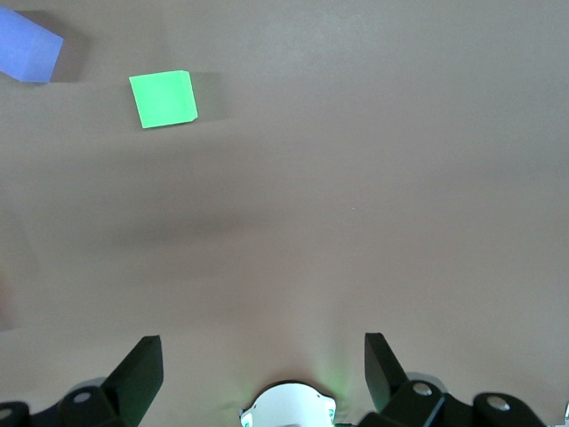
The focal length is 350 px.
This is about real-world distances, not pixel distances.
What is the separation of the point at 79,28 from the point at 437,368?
82.9 cm

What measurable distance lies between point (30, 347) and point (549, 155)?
920 millimetres

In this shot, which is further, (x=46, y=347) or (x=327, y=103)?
(x=46, y=347)

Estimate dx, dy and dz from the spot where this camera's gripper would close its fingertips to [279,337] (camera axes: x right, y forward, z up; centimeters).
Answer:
(-0.2, 46.0, -16.3)

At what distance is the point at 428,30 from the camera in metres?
0.47

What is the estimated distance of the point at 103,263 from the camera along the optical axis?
538mm

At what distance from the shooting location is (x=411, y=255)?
59.3cm

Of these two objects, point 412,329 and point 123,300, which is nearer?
point 123,300

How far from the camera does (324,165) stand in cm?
52.1

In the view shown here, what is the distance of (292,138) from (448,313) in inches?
17.48

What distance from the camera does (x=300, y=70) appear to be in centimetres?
47.1

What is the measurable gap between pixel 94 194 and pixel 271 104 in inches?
11.34

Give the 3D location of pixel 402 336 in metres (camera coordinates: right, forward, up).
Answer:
(0.221, 0.654, -0.232)

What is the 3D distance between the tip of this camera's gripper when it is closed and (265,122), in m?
0.38

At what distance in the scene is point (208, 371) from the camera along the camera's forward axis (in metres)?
0.64

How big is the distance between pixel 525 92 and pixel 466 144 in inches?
4.39

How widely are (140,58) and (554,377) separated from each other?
3.248 feet

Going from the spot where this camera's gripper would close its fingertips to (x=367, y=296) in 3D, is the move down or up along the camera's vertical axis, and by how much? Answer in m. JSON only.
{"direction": "down", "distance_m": 0.086}

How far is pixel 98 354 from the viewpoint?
59.6 cm

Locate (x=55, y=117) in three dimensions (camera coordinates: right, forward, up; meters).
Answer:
(-0.311, 0.459, 0.131)

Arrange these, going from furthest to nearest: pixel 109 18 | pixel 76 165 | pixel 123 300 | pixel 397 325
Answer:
pixel 397 325 → pixel 123 300 → pixel 76 165 → pixel 109 18

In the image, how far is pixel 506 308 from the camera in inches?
25.87

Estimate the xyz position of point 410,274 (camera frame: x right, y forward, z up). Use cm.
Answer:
(21.8, 60.6, -10.5)

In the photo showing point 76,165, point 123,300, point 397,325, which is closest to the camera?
point 76,165

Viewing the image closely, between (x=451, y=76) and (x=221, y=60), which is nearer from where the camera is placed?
(x=221, y=60)

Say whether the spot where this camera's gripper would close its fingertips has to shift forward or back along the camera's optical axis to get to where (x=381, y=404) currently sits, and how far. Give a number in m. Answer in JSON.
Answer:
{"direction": "back", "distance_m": 0.038}

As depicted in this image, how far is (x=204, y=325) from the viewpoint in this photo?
59.8 centimetres
